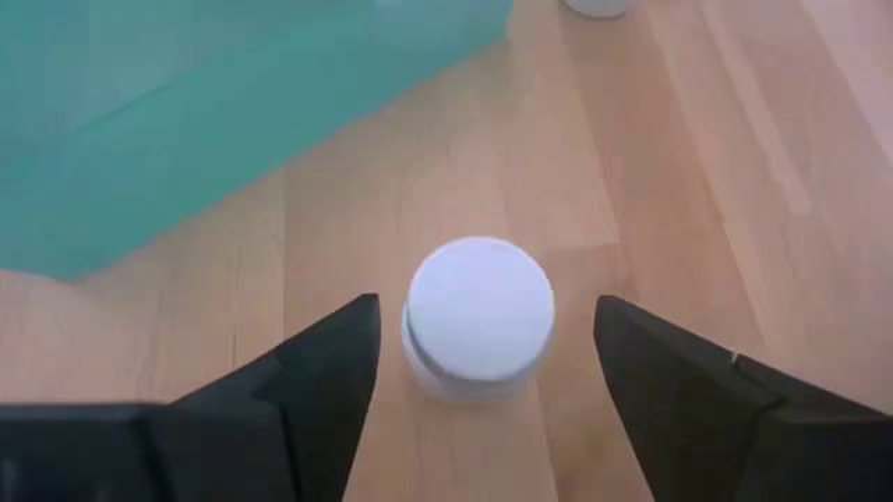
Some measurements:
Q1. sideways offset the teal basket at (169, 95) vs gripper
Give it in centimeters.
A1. left 9.2cm

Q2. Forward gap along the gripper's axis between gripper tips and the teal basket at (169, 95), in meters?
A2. around 0.045m

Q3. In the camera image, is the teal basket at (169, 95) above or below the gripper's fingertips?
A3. above

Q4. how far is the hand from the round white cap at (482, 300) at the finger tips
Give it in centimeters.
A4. around 0.8cm

